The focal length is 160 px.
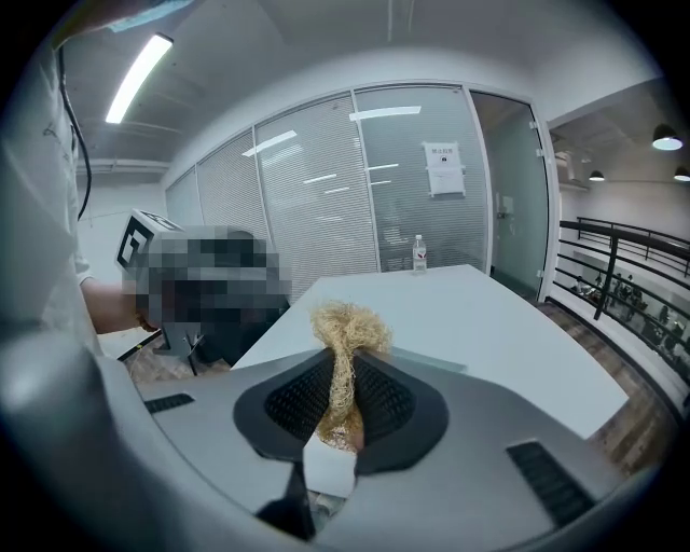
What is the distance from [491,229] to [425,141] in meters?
0.951

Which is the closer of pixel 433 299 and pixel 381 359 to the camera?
pixel 381 359

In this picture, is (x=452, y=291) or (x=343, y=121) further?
(x=343, y=121)

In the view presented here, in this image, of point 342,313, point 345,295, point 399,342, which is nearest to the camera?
point 342,313

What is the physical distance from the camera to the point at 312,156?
49.34 inches

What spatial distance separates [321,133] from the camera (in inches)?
46.03

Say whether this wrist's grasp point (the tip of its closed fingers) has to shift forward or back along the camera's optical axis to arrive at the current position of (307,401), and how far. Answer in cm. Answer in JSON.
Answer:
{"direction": "back", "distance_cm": 3.5}

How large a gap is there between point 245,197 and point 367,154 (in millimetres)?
1292

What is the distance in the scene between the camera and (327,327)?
0.112m

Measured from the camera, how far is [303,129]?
1.177 metres

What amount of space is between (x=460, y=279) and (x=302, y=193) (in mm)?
1395

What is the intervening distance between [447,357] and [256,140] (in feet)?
7.028

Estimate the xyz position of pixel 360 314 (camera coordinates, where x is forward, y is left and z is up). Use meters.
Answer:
(0.116, -0.010, -0.030)

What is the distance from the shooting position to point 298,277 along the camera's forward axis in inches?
65.14

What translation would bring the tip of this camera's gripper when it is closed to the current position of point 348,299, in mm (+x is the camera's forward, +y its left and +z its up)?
(605, -15, -65)

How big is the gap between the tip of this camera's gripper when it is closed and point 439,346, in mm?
373

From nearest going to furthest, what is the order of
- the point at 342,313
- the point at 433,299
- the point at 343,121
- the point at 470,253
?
the point at 342,313 < the point at 433,299 < the point at 343,121 < the point at 470,253

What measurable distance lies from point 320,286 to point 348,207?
784 millimetres

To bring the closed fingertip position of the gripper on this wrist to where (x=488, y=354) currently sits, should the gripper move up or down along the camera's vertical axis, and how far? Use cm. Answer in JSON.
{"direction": "down", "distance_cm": 13.8}

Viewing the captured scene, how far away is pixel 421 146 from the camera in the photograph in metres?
1.080

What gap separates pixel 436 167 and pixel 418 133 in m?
0.329

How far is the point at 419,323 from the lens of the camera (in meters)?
0.461

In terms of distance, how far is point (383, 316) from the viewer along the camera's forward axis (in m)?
0.540

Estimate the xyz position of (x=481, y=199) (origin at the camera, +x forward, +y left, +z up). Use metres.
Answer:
(1.115, -1.168, 0.631)

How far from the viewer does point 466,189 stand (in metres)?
1.118

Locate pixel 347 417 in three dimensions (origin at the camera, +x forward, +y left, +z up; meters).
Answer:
(0.086, 0.000, -0.095)

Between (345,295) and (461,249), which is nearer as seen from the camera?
(345,295)
